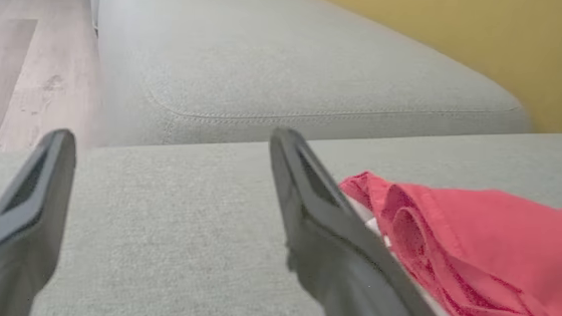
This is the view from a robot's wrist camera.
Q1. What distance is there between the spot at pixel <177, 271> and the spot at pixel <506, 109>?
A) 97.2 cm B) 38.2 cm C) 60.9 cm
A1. C) 60.9 cm

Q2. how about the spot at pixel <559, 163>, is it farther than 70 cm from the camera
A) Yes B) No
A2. B) No

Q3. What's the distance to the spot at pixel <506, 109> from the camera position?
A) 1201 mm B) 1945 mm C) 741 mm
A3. C) 741 mm

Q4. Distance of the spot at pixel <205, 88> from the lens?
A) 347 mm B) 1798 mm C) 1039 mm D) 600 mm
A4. D) 600 mm

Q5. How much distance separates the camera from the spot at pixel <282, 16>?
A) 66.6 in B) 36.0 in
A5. B) 36.0 in

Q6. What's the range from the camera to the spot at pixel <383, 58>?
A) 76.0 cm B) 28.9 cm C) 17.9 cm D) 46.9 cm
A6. A) 76.0 cm

